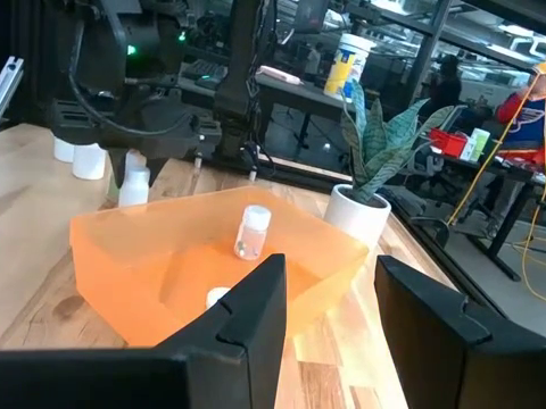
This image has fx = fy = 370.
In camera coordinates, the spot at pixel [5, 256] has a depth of 36 cm.
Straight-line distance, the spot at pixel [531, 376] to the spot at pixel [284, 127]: 368 cm.
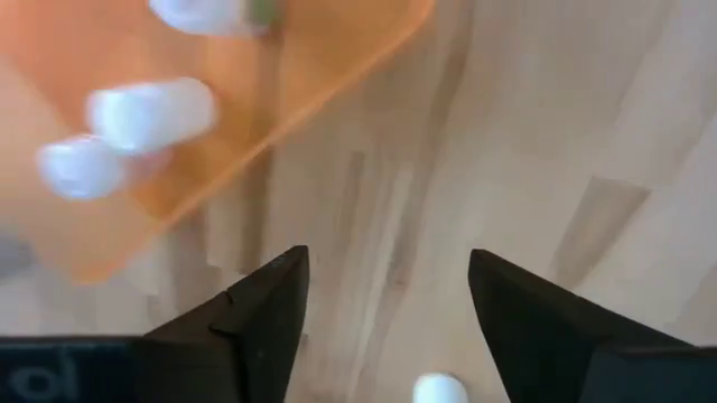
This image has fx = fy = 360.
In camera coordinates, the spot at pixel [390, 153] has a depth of 22 cm.
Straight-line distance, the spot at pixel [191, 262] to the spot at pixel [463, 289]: 20 cm.
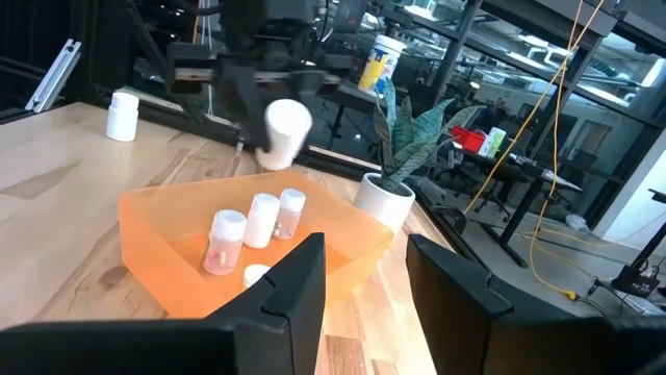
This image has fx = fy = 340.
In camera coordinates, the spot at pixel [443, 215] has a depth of 73 cm.
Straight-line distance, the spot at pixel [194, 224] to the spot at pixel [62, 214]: 13 cm.
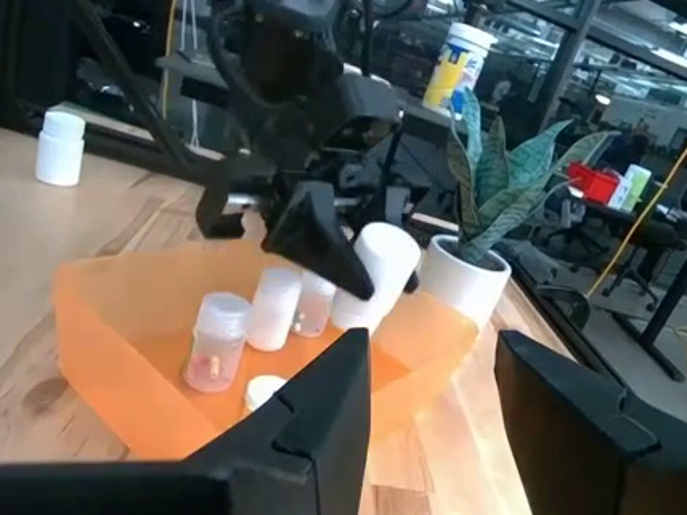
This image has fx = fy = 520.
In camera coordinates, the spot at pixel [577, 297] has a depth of 72 cm.
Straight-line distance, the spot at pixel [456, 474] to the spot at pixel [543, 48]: 352 cm.
